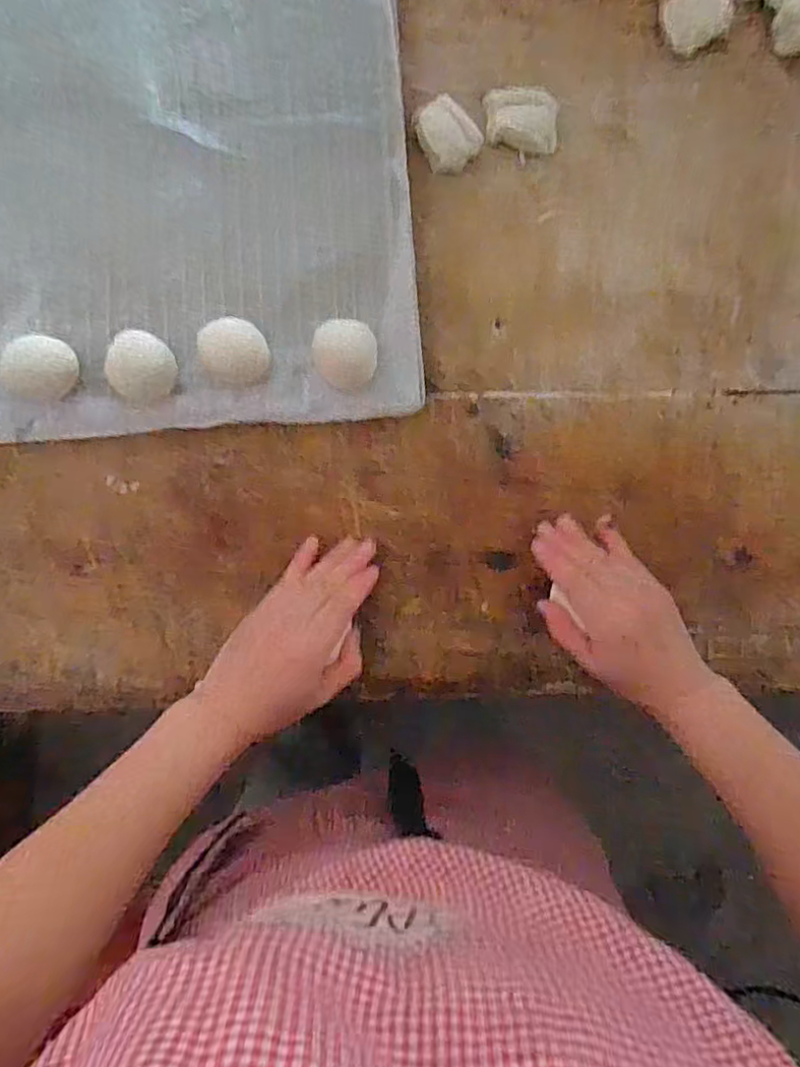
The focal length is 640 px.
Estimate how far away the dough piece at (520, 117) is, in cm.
49.8
